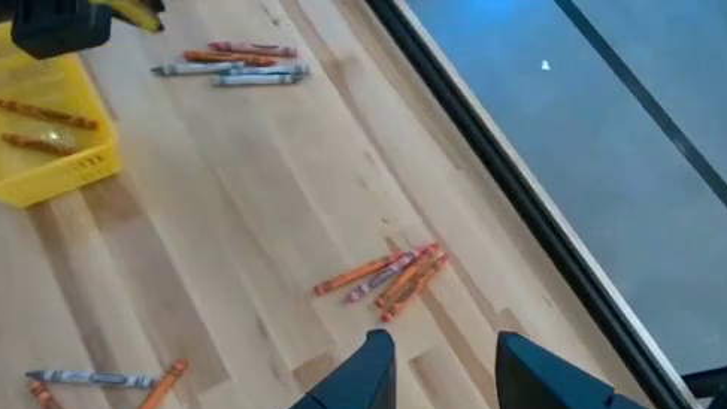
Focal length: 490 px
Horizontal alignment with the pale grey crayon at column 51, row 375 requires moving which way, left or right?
left

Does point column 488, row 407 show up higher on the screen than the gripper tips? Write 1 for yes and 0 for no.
0

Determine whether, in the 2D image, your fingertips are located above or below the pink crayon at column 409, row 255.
below

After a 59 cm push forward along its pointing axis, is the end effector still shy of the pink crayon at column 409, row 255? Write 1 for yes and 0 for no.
0

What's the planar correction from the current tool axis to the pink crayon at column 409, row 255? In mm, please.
left by 9, down by 96

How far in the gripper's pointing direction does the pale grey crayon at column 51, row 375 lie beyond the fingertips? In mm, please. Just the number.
223

